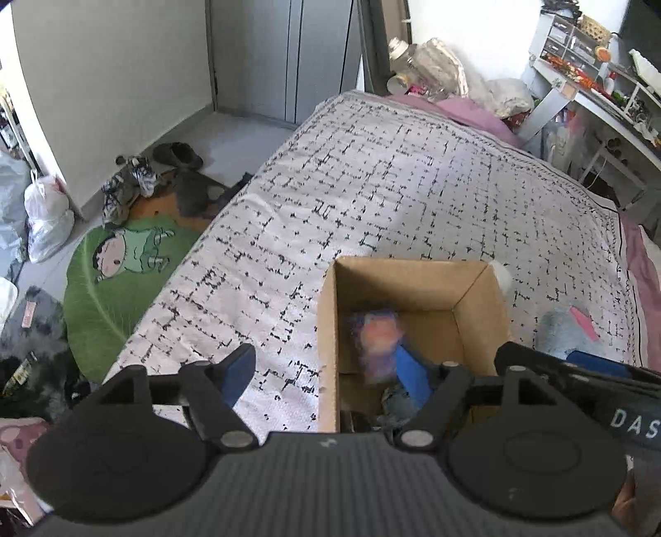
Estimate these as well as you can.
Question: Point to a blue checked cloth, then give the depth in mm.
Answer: I don't see a blue checked cloth.

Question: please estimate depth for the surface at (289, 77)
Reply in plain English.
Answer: The camera is 1172 millimetres from the surface at (289, 77).

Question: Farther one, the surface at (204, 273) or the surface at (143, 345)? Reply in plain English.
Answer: That would be the surface at (204, 273).

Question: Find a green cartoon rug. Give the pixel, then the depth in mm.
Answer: (120, 281), 826 millimetres

